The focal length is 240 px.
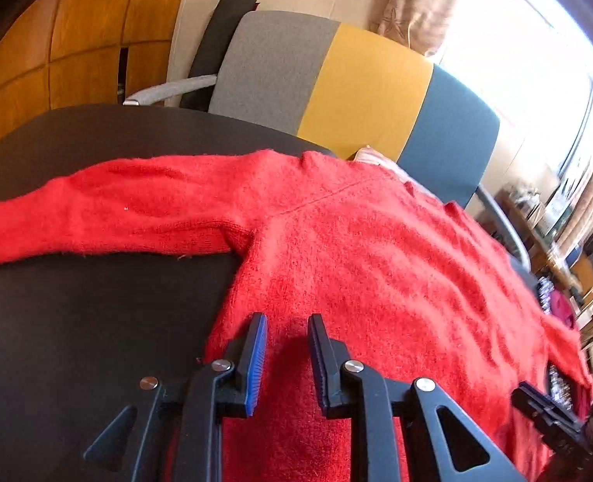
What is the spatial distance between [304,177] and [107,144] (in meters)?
0.31

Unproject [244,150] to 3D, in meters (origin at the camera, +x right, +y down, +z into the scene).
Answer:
(-0.075, -0.133, 0.323)

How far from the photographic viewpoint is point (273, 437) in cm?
8.4

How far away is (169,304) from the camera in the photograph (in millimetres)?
138

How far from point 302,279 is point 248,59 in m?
1.00

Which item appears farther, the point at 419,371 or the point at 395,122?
the point at 395,122

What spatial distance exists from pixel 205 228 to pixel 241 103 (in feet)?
2.96

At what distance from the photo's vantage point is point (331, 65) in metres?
0.72

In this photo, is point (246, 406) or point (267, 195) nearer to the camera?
point (246, 406)

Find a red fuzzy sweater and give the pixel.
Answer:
(369, 257)

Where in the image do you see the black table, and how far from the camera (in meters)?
[97,315], 0.113 meters

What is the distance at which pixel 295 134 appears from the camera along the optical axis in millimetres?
883

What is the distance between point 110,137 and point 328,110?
0.76 m

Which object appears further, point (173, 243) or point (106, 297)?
point (173, 243)

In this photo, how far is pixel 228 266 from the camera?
17.1cm

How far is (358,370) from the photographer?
75 millimetres

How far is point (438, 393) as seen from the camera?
2.32 inches

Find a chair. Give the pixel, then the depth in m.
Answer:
(330, 75), 0.738 m

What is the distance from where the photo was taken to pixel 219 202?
0.19 m

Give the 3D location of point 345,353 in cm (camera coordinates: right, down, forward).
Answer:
(2.1, 4.7, 9.0)
